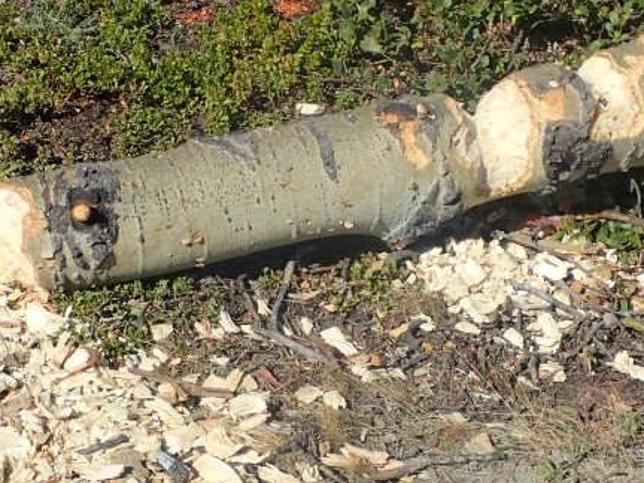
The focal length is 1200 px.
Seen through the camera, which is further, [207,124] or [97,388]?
[207,124]

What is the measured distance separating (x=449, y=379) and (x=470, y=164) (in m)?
0.81

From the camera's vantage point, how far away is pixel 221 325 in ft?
14.2

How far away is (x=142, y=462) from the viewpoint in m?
3.74

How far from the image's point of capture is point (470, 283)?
15.4 ft

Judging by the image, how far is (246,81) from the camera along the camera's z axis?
4990 mm

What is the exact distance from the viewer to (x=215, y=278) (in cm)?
446

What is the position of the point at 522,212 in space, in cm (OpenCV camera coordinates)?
(82, -12, 502)

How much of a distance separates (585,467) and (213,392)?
125cm

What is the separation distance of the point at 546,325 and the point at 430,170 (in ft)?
2.41

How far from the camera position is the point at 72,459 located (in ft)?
12.2

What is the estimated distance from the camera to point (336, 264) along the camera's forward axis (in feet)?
15.3

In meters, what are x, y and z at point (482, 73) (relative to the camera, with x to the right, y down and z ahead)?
(0.67, -0.71, 5.14)

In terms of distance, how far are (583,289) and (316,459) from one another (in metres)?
1.45

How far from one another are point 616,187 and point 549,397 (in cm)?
120

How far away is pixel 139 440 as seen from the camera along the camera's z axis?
12.5 ft

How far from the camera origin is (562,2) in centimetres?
537

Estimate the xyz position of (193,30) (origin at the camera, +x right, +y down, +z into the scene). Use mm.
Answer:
(-571, -933, 5293)

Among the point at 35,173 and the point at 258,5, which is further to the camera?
the point at 258,5

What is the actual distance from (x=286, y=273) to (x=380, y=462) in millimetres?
923

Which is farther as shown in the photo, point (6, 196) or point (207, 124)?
point (207, 124)
